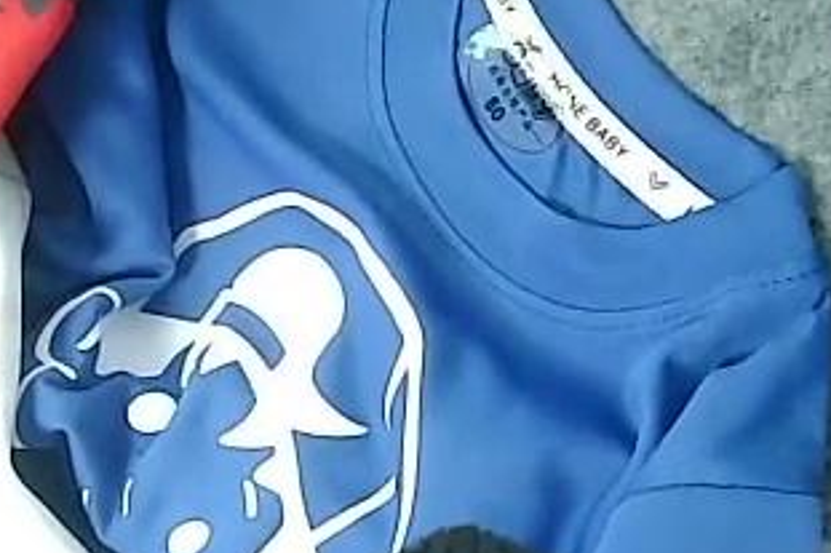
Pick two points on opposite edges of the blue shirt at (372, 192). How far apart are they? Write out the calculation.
Physical span: about 20.2 cm
Edge pixels: (24, 164), (807, 228)
Span in pixels = sqrt((807 - 24)^2 + (228 - 164)^2) = 786 px
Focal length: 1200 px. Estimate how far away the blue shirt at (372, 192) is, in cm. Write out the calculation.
Distance = focal length * physical span / span in pixels = 1200 * 20.2 / 786 = 30.8 cm
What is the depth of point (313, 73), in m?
0.311
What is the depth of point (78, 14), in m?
0.308
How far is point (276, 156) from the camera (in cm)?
30.5
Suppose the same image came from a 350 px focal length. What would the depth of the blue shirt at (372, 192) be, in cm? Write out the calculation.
Distance = focal length * physical span / span in pixels = 350 * 20.2 / 786 = 9.0 cm
